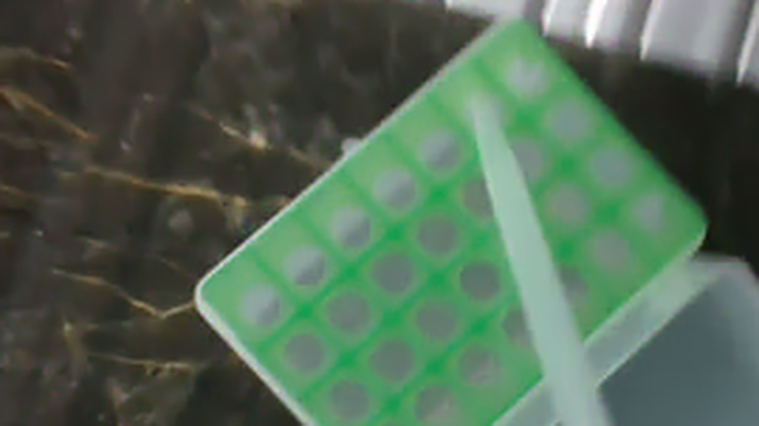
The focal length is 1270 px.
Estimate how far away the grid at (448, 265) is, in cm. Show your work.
Physical span ≈ 12.2 cm
Edge pixels: (288, 406), (613, 121)
Apparent span = √((613 − 288)² + (406 − 121)²) = 432 px
Depth = focal length × physical span ÷ apparent span = 1270 × 12.2 ÷ 432 = 35.9 cm
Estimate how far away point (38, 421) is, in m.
0.475
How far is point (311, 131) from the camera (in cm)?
49.0
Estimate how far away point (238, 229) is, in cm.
48.5
